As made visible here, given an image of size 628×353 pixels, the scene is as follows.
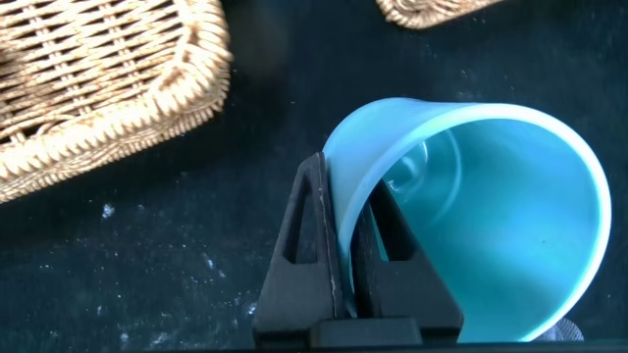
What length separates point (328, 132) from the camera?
171mm

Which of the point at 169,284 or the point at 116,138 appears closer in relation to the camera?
the point at 116,138

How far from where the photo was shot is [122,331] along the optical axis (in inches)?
6.19

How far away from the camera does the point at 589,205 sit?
3.84 inches

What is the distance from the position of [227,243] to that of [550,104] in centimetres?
21.7

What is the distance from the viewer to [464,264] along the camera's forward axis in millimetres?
130

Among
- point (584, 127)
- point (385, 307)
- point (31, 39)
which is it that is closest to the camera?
point (385, 307)

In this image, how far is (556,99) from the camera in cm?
20.2

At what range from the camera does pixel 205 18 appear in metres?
0.10

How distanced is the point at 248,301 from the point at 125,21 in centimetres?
15.2

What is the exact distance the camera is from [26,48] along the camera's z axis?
0.14 metres

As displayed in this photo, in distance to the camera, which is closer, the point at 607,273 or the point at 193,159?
the point at 193,159

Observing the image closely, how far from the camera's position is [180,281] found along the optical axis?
16.2 cm

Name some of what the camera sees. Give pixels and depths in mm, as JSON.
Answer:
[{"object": "teal mug", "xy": [491, 226], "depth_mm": 129}]

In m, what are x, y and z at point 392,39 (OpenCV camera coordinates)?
(0.047, -0.076, 0.176)

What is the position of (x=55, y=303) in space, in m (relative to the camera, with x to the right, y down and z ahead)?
(-0.121, 0.062, 0.151)

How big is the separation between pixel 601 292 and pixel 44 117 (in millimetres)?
354

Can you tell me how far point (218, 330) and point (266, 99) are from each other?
12.5cm
